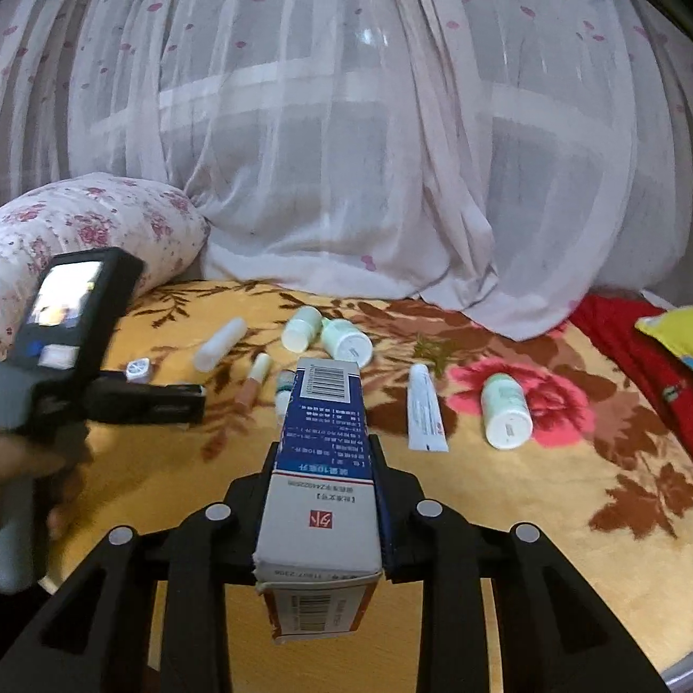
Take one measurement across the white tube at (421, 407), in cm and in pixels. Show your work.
Physical size ≈ 3.3 cm
Edge pixels: (406, 408), (439, 407)
Size in the image = √((439 − 406)² + (408 − 407)²) = 33 px
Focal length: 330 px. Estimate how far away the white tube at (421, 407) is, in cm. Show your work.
Distance from the camera = focal length × physical size / size in the image = 330 × 3.3 / 33 = 33.0 cm
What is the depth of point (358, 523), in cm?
7.9
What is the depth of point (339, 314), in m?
0.538
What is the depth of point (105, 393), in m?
0.142
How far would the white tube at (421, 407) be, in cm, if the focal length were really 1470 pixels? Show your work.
Distance from the camera = focal length × physical size / size in the image = 1470 × 3.3 / 33 = 147.0 cm
